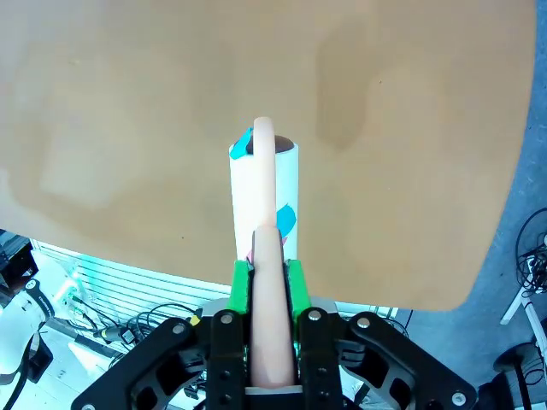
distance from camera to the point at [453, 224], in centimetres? Maybe 36.1 cm.
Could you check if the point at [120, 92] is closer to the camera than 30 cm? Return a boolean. false
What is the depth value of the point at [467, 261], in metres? It's about 0.383 m away.
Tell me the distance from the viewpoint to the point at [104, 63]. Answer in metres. The point at [104, 63] sits about 0.358 m away.
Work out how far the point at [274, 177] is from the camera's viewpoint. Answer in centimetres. Maybe 16.9 cm.
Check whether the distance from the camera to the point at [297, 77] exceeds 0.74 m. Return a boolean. false
